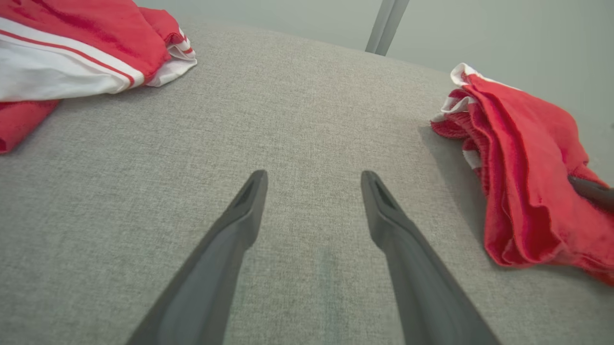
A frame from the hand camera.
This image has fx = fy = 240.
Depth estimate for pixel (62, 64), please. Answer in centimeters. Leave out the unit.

16.3

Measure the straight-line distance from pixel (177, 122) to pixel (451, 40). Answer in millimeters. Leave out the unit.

772

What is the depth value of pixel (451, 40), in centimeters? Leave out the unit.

65.5

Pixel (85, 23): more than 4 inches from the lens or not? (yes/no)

yes

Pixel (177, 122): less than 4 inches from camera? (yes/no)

no

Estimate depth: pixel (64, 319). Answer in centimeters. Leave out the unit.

10.0

